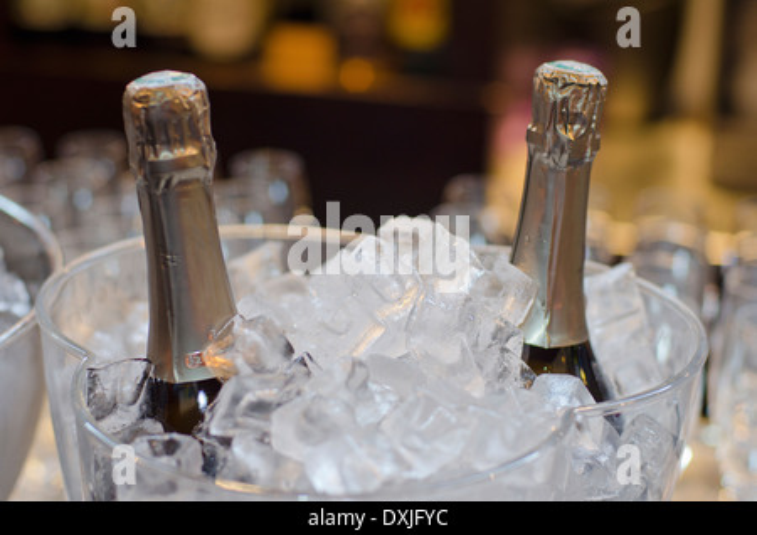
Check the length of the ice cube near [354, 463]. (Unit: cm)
3.5 cm
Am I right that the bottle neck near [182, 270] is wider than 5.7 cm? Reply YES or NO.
NO
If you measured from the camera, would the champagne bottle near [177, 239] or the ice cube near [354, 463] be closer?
the ice cube
